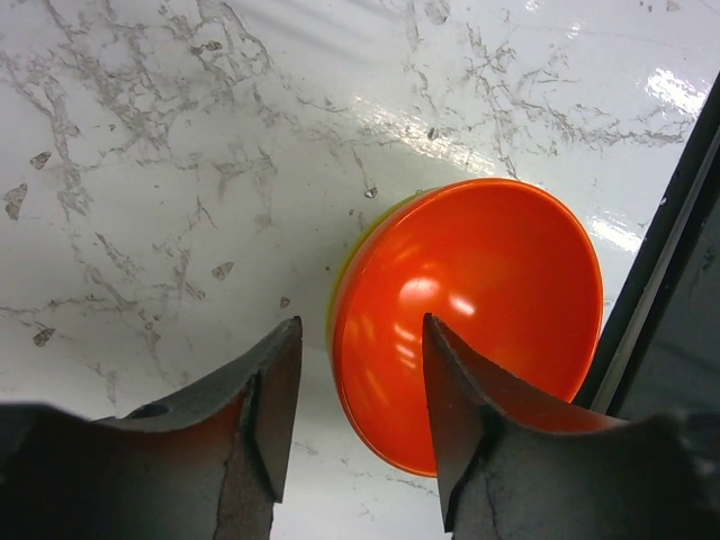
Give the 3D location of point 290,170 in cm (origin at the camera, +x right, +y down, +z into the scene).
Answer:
(-3.7, -4.9, 21.3)

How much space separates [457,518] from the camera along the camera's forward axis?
0.306ft

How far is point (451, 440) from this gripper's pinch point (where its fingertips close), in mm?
59

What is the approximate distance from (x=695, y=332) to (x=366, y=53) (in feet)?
0.856

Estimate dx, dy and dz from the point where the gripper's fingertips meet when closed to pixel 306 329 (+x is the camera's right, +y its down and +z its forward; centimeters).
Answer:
(-2.9, 1.1, 7.6)

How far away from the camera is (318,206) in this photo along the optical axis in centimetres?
21.8

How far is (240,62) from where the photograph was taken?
0.660 ft

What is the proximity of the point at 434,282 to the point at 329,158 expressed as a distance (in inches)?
3.13

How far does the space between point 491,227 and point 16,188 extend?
0.205 meters

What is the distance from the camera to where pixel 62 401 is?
206mm

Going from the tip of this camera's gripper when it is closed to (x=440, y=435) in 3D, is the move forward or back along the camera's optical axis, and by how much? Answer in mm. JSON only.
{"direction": "back", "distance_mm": 38}

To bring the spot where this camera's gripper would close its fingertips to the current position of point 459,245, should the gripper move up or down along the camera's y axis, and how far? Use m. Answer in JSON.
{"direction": "up", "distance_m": 0.030}

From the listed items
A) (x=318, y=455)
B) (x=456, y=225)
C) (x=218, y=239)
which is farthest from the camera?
(x=318, y=455)

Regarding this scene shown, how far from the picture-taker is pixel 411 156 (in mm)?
224

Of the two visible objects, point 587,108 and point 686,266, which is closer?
point 587,108

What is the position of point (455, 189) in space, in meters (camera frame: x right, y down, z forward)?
(0.030, -0.028, 0.149)

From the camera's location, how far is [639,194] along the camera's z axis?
10.05 inches

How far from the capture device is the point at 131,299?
0.676ft

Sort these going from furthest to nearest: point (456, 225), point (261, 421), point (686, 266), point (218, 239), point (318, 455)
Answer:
point (686, 266), point (318, 455), point (218, 239), point (456, 225), point (261, 421)

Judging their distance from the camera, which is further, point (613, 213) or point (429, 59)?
point (613, 213)

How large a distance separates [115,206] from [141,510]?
0.182 metres

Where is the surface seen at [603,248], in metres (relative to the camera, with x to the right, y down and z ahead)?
(0.138, -0.014, 0.256)

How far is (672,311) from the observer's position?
0.889 ft

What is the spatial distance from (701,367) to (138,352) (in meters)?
0.332

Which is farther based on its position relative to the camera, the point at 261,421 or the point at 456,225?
the point at 456,225

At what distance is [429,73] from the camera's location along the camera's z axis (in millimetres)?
220

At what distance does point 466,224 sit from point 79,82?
0.178m
